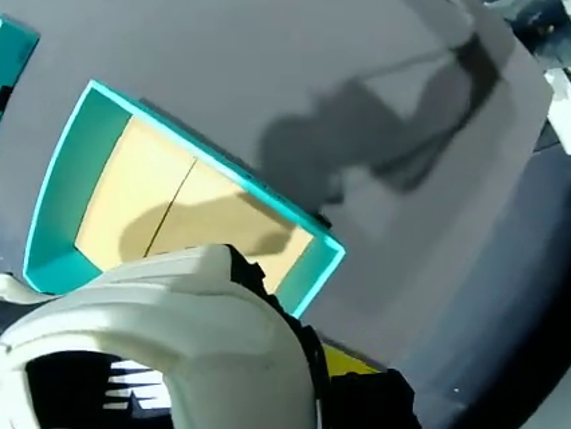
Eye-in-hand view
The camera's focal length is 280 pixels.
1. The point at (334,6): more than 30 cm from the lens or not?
Yes.
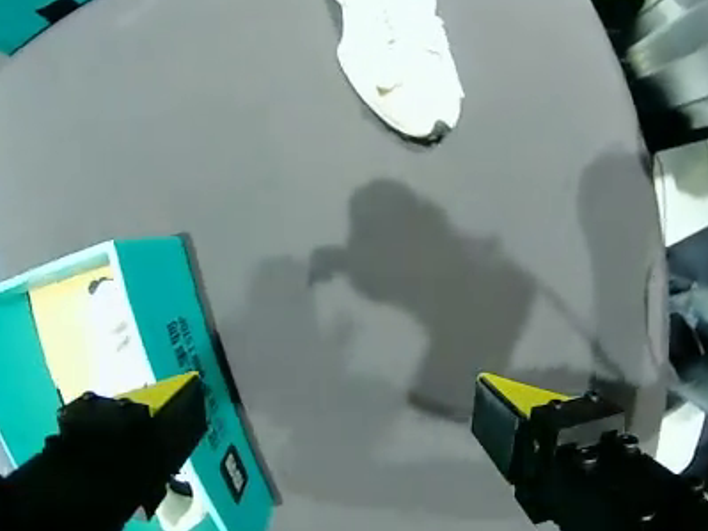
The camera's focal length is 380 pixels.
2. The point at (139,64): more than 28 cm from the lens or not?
Yes.
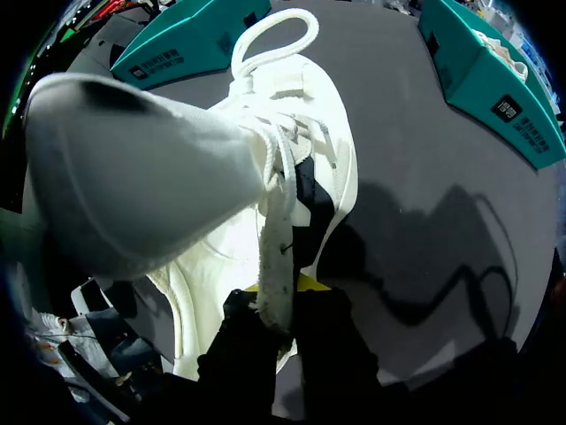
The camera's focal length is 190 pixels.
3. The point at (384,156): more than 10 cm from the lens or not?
Yes.
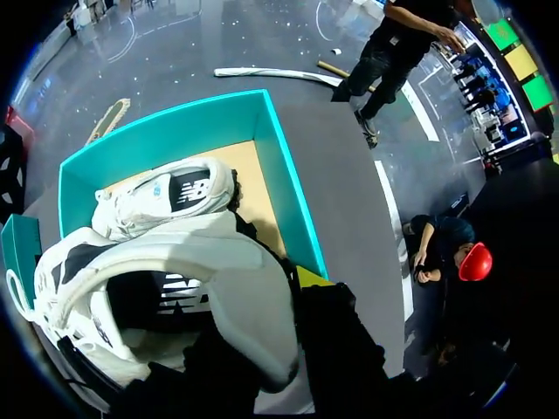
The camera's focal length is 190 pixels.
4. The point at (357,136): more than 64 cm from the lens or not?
No.
